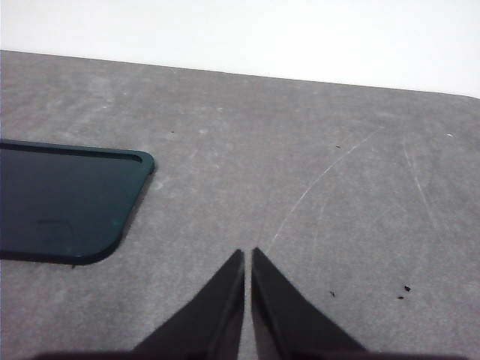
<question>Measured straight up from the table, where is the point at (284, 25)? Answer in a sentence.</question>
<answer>It's 3.8 in up.</answer>
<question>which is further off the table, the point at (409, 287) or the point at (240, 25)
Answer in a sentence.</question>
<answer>The point at (240, 25) is higher.</answer>
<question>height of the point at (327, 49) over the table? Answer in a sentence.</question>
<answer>It's 2.5 in up.</answer>
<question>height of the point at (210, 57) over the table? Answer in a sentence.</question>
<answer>Its height is 1.1 in.</answer>
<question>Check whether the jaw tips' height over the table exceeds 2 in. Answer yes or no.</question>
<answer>yes</answer>
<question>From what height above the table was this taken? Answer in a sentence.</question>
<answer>It's 8.1 in up.</answer>
